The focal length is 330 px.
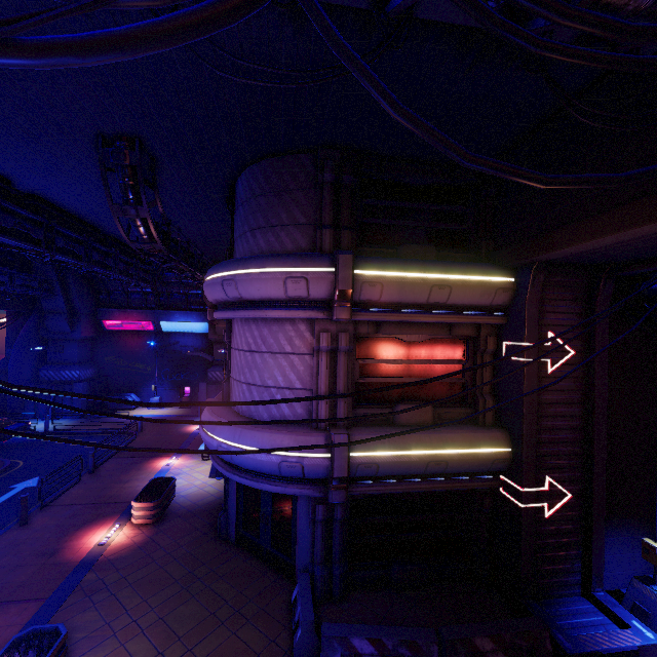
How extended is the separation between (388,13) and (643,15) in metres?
3.17

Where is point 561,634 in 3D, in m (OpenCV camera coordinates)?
(5.41, 7.12, 7.64)

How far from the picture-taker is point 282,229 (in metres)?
9.49

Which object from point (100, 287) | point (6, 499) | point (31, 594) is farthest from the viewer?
point (100, 287)

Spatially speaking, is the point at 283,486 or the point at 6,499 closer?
the point at 283,486

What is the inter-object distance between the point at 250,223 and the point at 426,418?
786cm

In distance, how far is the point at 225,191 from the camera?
1276 centimetres

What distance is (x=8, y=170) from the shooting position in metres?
11.5

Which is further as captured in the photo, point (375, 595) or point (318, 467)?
point (375, 595)

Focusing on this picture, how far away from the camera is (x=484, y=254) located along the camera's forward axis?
9742mm

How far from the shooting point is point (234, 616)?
27.6 ft

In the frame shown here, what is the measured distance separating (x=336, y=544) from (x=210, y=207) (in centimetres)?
1369

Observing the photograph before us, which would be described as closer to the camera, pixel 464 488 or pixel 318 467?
pixel 318 467

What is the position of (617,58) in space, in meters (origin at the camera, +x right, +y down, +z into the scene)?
(2.70, -2.52, 3.07)

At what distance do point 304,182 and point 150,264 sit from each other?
19302mm

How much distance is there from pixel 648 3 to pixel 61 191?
1726cm

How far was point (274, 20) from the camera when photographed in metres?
5.63

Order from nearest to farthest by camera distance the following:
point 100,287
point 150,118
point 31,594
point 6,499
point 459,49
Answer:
point 459,49
point 150,118
point 31,594
point 6,499
point 100,287

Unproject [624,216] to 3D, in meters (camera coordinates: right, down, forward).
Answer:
(5.25, -1.99, 5.83)

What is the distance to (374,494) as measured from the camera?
9633 millimetres

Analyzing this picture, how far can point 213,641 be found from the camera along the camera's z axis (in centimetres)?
775

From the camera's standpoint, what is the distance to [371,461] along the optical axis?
27.7 feet

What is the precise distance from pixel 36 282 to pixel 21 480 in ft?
45.4
